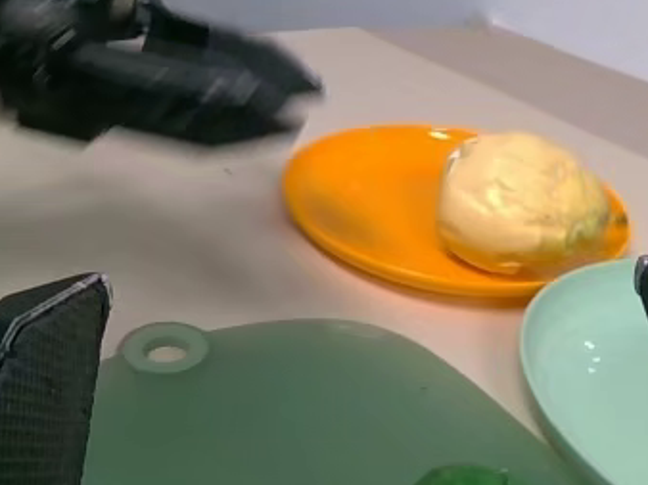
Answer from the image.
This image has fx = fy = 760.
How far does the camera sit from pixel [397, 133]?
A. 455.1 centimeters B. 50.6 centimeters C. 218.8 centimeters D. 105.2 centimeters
B.

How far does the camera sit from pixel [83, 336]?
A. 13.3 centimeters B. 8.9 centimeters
B.

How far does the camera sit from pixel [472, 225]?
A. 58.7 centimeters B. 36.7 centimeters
B.

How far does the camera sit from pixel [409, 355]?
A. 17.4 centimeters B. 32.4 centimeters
B.

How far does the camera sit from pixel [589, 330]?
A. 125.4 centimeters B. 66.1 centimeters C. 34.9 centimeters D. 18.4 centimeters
C.

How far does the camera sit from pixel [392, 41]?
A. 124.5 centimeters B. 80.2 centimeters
B.

